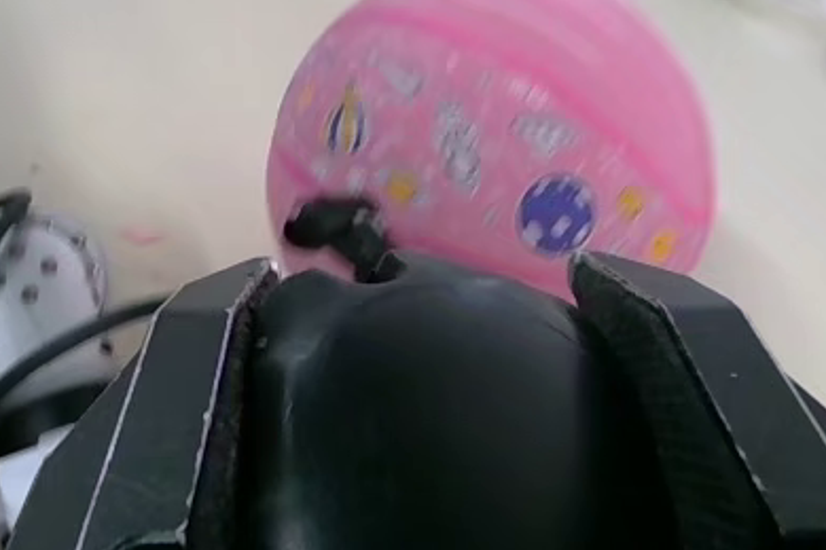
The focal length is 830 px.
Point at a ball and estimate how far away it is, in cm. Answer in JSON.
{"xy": [515, 134], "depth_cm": 26.8}
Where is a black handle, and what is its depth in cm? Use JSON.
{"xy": [420, 470], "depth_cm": 6.7}
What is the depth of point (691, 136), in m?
0.297
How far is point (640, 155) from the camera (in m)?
0.276
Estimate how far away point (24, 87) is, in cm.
48.0
